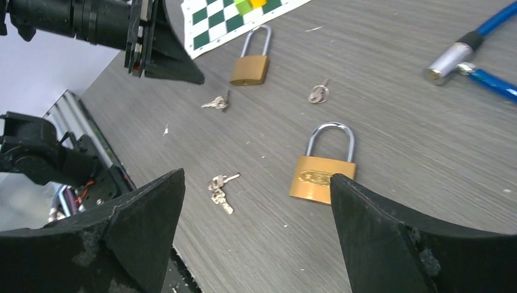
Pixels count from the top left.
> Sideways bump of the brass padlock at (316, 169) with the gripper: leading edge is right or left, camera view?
Right.
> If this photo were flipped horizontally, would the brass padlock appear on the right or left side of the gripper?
Left.
